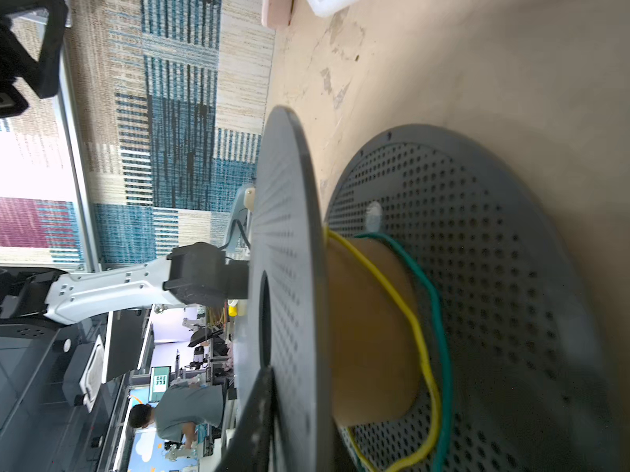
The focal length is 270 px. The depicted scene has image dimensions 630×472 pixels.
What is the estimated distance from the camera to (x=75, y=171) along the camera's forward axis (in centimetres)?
53.1

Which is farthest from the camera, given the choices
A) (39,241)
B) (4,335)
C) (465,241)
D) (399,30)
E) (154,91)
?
(39,241)

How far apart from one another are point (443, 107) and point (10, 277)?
0.584 metres

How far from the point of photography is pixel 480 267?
102 millimetres

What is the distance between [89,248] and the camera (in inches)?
24.61

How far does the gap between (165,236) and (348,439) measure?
0.703 meters

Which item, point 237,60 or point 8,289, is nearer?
point 8,289

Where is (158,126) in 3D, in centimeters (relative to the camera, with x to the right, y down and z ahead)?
(-35.3, -23.2, 56.2)

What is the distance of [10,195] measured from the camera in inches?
20.86

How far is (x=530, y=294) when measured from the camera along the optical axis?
0.293ft

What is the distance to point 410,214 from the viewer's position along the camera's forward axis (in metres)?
0.136

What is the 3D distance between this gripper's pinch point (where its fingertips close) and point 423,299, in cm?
7.0

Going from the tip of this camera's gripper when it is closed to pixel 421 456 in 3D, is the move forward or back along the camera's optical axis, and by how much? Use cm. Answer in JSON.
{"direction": "forward", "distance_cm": 2.4}

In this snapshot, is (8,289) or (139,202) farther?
(139,202)

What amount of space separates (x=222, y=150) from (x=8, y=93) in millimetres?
447

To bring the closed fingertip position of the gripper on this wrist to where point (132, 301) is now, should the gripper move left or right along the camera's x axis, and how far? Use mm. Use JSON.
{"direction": "left", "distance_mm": 273}

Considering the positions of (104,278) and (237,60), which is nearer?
(104,278)

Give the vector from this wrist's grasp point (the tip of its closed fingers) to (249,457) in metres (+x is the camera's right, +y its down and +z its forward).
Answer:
(-0.003, -0.004, -0.036)

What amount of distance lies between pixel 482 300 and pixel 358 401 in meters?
0.063

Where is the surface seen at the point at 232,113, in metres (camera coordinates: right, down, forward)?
(-0.194, -0.266, 0.598)

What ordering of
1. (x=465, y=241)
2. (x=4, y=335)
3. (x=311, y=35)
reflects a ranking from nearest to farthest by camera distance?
(x=465, y=241) → (x=311, y=35) → (x=4, y=335)

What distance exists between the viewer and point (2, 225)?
0.554 meters

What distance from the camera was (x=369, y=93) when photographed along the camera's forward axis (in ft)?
0.602

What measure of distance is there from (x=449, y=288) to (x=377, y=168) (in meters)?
0.076

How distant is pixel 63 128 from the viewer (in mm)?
489

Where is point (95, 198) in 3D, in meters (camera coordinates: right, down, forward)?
(-0.537, -0.087, 0.594)

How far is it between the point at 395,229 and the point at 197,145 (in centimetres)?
60.1
